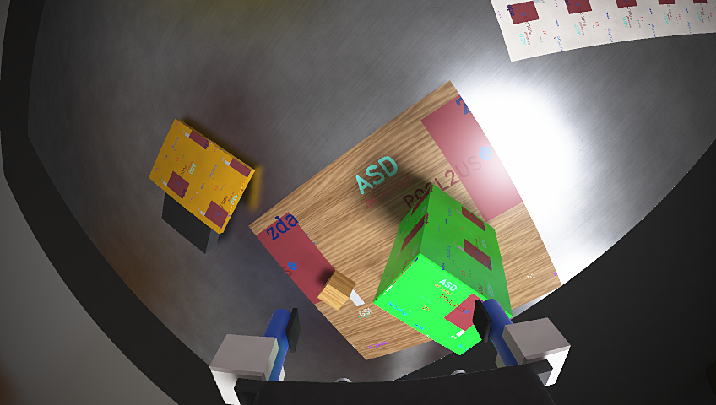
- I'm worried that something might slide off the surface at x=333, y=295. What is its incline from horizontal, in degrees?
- 0 degrees.
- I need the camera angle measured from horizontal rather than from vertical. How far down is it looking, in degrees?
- 62 degrees.
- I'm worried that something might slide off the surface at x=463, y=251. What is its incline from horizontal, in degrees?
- 90 degrees.
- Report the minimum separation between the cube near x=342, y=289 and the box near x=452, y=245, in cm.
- 10.3 centimetres.
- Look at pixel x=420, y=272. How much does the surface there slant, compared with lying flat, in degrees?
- 0 degrees.
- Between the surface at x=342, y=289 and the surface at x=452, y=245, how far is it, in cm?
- 17.5 centimetres.
